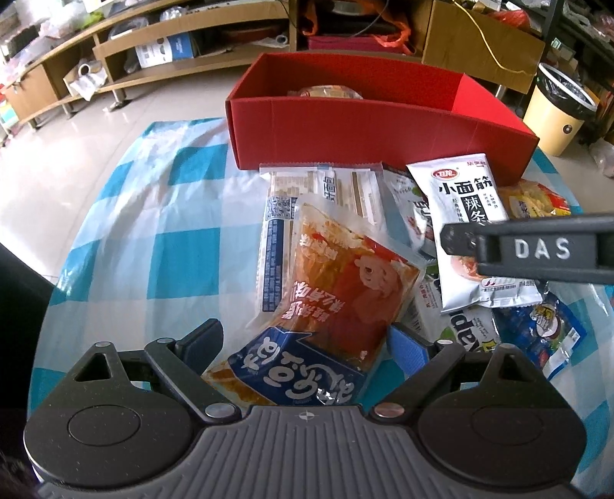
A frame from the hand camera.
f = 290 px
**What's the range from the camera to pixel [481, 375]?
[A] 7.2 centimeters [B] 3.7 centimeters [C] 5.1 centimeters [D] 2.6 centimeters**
A

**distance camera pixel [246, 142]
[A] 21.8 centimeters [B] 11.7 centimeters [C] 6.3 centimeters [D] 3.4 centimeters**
A

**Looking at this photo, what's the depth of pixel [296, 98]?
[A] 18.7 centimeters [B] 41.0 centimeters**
A

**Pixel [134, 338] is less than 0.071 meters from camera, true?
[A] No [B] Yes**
A

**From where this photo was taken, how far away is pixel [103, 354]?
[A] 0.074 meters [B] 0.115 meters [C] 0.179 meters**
A

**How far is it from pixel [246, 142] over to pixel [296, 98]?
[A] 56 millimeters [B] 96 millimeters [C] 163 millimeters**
A

